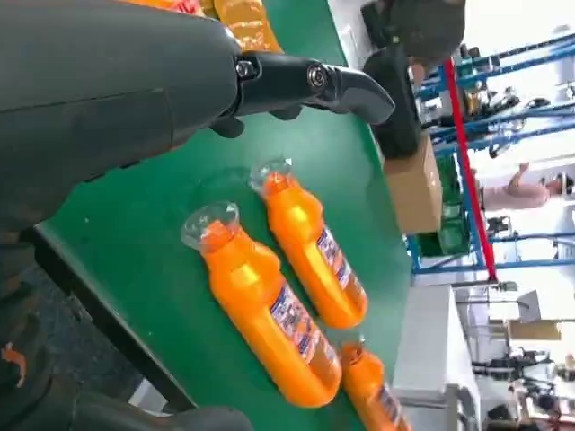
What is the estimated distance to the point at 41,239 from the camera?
0.886ft

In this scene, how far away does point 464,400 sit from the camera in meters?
1.409

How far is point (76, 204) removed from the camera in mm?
294

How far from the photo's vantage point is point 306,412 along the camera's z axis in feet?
1.773
